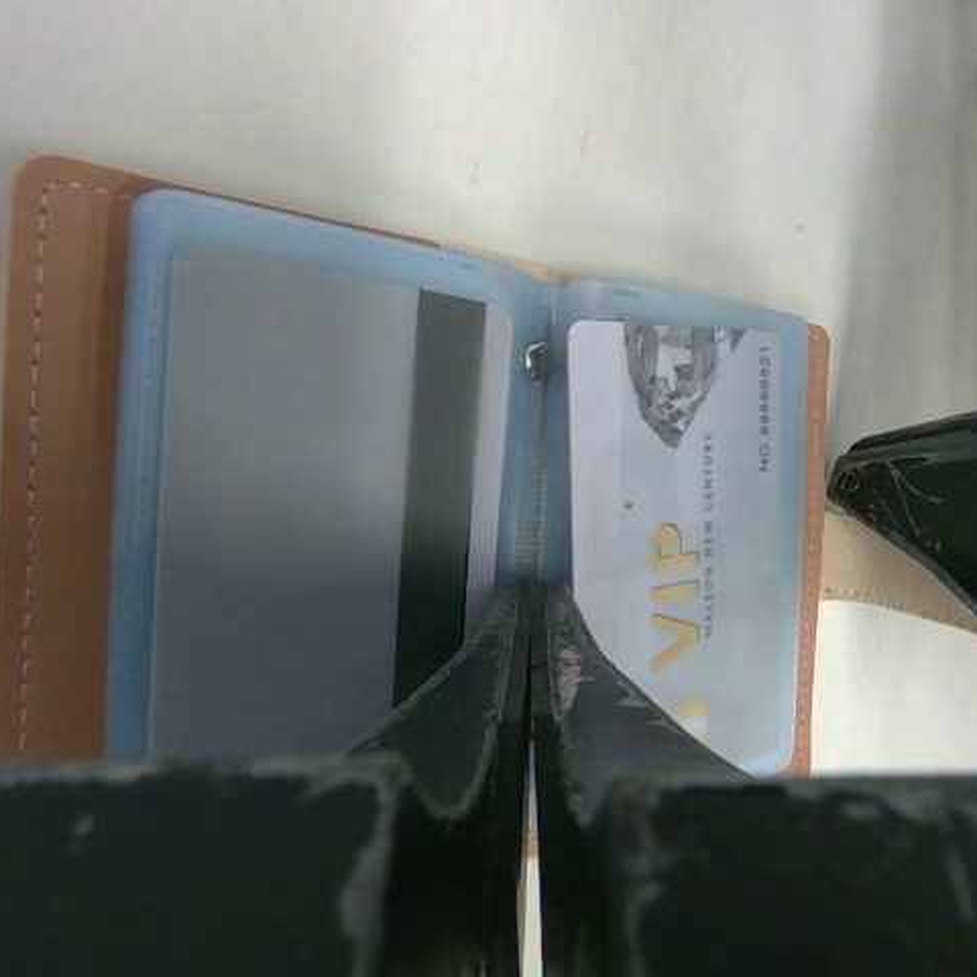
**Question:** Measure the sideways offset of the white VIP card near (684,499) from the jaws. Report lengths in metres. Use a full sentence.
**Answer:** In the left-right direction, the white VIP card near (684,499) is displaced from the claw by 0.028 metres right.

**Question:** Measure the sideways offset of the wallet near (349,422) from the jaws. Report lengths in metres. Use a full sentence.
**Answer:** In the left-right direction, the wallet near (349,422) is displaced from the claw by 0.026 metres left.

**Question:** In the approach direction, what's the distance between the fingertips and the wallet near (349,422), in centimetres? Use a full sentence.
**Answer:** The fingertips would draw level with the wallet near (349,422) after a forward move of 0.6 centimetres.

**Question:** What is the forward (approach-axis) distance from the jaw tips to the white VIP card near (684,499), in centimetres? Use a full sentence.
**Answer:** Along the tool axis, the white VIP card near (684,499) sits beyond the tool tip by 2.0 centimetres.

